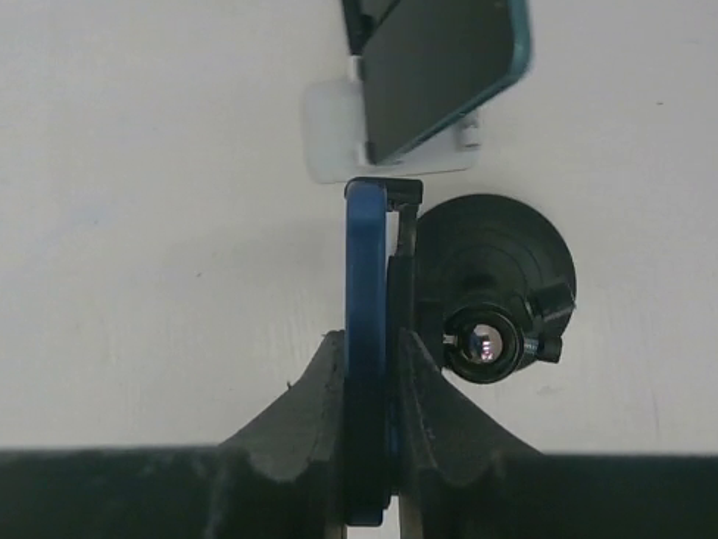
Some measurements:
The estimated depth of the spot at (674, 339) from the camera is 0.358 meters.
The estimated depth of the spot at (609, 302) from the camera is 0.362 meters.
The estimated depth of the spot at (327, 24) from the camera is 0.384 meters.
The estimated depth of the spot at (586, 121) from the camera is 0.372 meters.
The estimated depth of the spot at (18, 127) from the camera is 0.389 meters.
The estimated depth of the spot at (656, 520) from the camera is 0.030 meters.
